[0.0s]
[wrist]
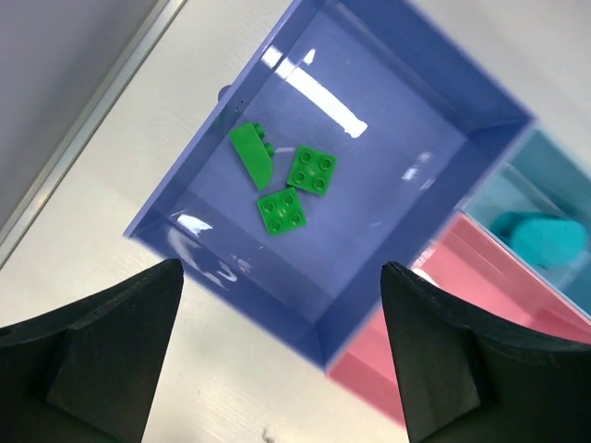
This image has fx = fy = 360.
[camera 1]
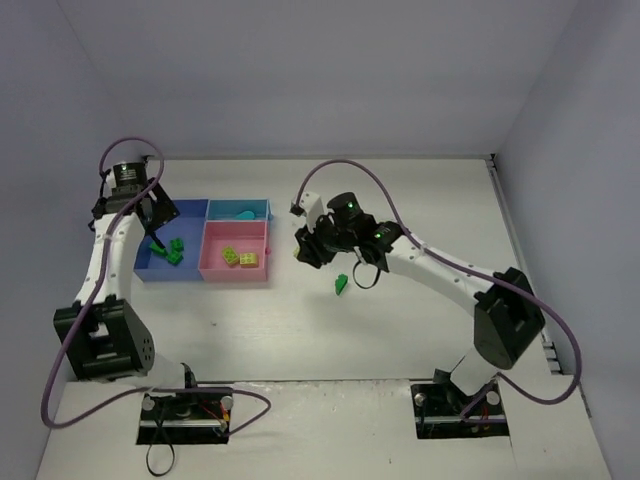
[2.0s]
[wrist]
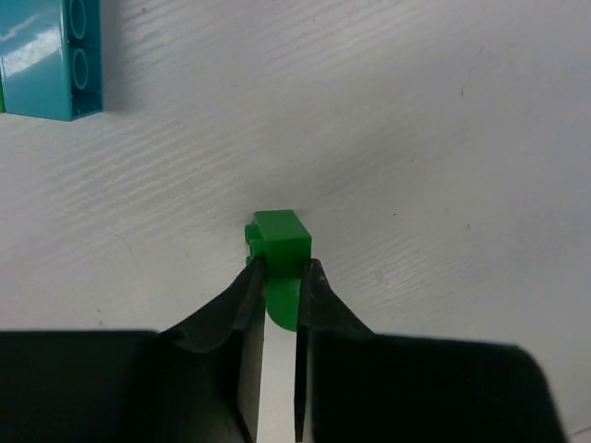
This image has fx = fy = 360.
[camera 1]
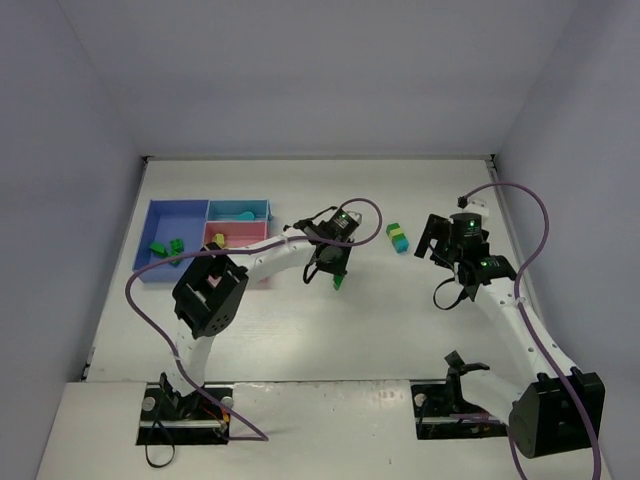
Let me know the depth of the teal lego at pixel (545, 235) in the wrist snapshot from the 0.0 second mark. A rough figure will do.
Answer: The camera depth at the teal lego at pixel (545, 235) in the wrist snapshot from the 0.0 second mark is 28 cm.
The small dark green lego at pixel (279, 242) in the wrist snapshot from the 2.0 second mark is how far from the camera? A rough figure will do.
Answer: The small dark green lego at pixel (279, 242) in the wrist snapshot from the 2.0 second mark sits 14 cm from the camera.
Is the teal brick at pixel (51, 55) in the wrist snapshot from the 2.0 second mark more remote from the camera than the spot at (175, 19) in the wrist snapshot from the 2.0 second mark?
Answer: no
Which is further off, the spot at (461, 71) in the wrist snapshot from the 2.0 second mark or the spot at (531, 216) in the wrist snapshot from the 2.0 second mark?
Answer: Comparing the spot at (531, 216) in the wrist snapshot from the 2.0 second mark and the spot at (461, 71) in the wrist snapshot from the 2.0 second mark, the more distant object is the spot at (531, 216) in the wrist snapshot from the 2.0 second mark.
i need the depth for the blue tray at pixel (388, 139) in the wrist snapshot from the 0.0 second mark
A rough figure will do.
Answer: The depth of the blue tray at pixel (388, 139) in the wrist snapshot from the 0.0 second mark is 30 cm.
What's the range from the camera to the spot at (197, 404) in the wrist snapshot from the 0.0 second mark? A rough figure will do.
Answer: The image puts the spot at (197, 404) in the wrist snapshot from the 0.0 second mark at a depth of 33 cm.
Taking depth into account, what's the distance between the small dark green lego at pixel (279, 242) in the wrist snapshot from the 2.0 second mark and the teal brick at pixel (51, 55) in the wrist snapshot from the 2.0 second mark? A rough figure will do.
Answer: A string stretched from the small dark green lego at pixel (279, 242) in the wrist snapshot from the 2.0 second mark to the teal brick at pixel (51, 55) in the wrist snapshot from the 2.0 second mark would measure 9 cm.
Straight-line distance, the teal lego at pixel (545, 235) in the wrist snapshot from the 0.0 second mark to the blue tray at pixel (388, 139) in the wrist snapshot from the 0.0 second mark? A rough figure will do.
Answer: Measured in 3D, the distance from the teal lego at pixel (545, 235) in the wrist snapshot from the 0.0 second mark to the blue tray at pixel (388, 139) in the wrist snapshot from the 0.0 second mark is 15 cm.
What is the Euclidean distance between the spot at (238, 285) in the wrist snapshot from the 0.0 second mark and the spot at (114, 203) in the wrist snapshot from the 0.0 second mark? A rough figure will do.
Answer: The Euclidean distance from the spot at (238, 285) in the wrist snapshot from the 0.0 second mark to the spot at (114, 203) in the wrist snapshot from the 0.0 second mark measures 12 cm.
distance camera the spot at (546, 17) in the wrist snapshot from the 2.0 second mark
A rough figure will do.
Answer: The camera depth at the spot at (546, 17) in the wrist snapshot from the 2.0 second mark is 15 cm.
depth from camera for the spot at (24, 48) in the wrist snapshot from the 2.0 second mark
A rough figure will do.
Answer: The camera is separated from the spot at (24, 48) in the wrist snapshot from the 2.0 second mark by 10 cm.
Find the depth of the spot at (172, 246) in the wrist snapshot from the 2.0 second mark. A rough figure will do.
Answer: The spot at (172, 246) in the wrist snapshot from the 2.0 second mark sits 17 cm from the camera.
